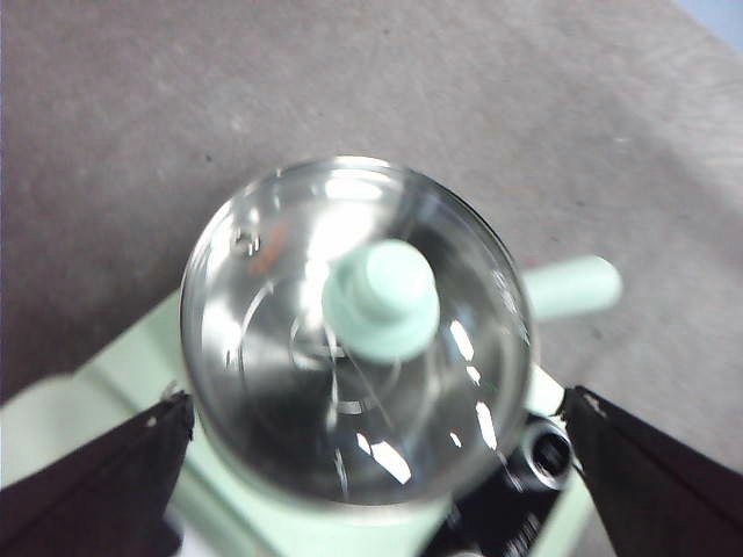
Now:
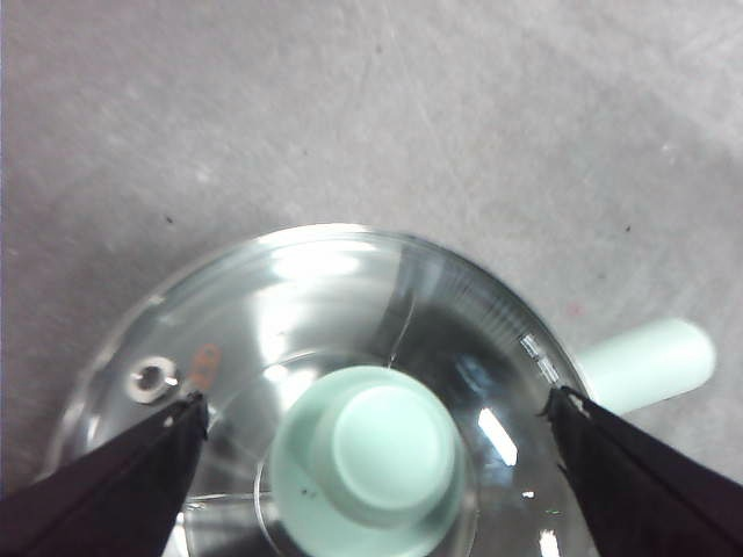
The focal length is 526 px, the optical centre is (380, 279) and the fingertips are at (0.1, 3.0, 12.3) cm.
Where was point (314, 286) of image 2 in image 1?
[343, 204]
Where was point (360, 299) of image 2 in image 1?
[373, 220]
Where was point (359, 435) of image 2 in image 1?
[381, 267]
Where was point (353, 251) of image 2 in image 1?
[373, 180]
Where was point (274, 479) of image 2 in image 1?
[322, 301]
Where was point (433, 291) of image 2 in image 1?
[427, 216]
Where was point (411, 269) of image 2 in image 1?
[411, 198]
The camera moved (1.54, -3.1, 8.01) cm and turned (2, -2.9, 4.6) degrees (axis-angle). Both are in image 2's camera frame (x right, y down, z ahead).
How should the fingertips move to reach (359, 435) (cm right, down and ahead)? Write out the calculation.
In image 1: (381, 267)
Lens distortion: small
Corrected for the turn = (381, 267) rotated by (-2, 2.9, -4.6) degrees = (407, 284)
Shift in y = 284 − 435 = -151 px
Pixels from centre = 284 − 279 = 5 px
Depth = (focal length × move down − pixels from centre × move ahead) ÷ shift = (526 × (-3.1) − 5 × 8.01) ÷ (-151) = (-1630.6 − 40.05) ÷ (-151) = -1670.65 ÷ (-151) = 11.1 cm
Right of the camera = (x − centre x) × depth ÷ focal length = (359 − 380) × 11.1 ÷ 526 = -0.4 cm
Down from the camera = (y − centre y) × depth ÷ focal length = (435 − 279) × 11.1 ÷ 526 = 3.3 cm
From the fingertips = (right, down, depth) − fingertips = (-0.4, 3.3, 11.1) − (0.1, 3.0, 12.3) = (-0.5, 0.3, -1.2) cm
Between the fingers? yes
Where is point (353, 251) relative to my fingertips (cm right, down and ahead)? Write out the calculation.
In image 1: (373, 180)
Lens distortion: small
Corrected for the turn = (373, 180) rotated by (-2, 2.9, -4.6) degrees = (392, 199)
Shift in y = 199 − 251 = -52 px
Pixels from centre = 199 − 279 = -80 px
Depth = (focal length × move down − pixels from centre × move ahead) ÷ shift = (526 × (-3.1) − (-80) × 8.01) ÷ (-52) = (-1630.6 − (-640.8)) ÷ (-52) = -989.8 ÷ (-52) = 19.0 cm
Right of the camera = (x − centre x) × depth ÷ focal length = (353 − 380) × 19.0 ÷ 526 = -1.0 cm
Down from the camera = (y − centre y) × depth ÷ focal length = (251 − 279) × 19.0 ÷ 526 = -1.0 cm
From the fingertips = (right, down, depth) − fingertips = (-1.0, -1.0, 19.0) − (0.1, 3.0, 12.3) = (-1.1, -4.0, 6.7) cm
Between the fingers? no
